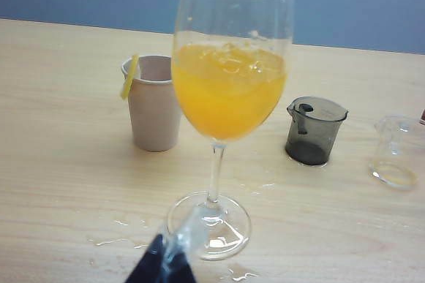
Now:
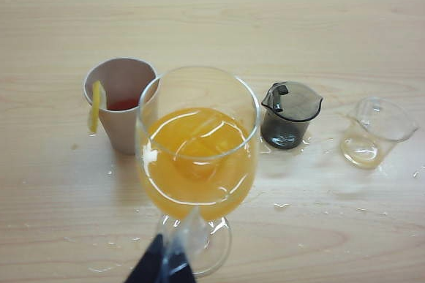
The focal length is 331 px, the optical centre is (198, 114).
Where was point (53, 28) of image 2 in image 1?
[97, 64]
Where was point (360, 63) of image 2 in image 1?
[383, 114]
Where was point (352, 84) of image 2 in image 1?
[376, 126]
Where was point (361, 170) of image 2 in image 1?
[396, 191]
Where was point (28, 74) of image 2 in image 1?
[68, 89]
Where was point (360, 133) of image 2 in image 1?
[390, 158]
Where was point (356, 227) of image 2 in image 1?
[395, 237]
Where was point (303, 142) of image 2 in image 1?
[328, 163]
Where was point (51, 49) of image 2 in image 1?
[92, 76]
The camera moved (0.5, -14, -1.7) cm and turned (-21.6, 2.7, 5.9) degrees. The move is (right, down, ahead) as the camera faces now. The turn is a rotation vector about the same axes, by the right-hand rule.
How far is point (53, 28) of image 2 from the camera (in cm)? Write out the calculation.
Same point in image 1: (97, 64)
Lens distortion: small
Without the rotation = (97, 64) rotated by (21.6, -2.7, -5.9) degrees = (52, -66)
Disparity in y = -66 - 28 = -94 px
Pixels from centre = -66 - 114 = -180 px
Depth = (focal length × move down - pixels from centre × move ahead) / disparity = (331 × (-14) - (-180) × (-1.7)) / (-94) = (-4634 - 306) / (-94) = -4940 / (-94) = 52.6 cm
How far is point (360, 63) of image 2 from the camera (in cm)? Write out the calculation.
Same point in image 1: (383, 114)
Lens distortion: small
Without the rotation = (383, 114) rotated by (21.6, -2.7, -5.9) degrees = (370, -35)
Disparity in y = -35 - 63 = -98 px
Pixels from centre = -35 - 114 = -149 px
Depth = (focal length × move down - pixels from centre × move ahead) / disparity = (331 × (-14) - (-149) × (-1.7)) / (-98) = (-4634 - 253.3) / (-98) = -4887.3 / (-98) = 49.9 cm
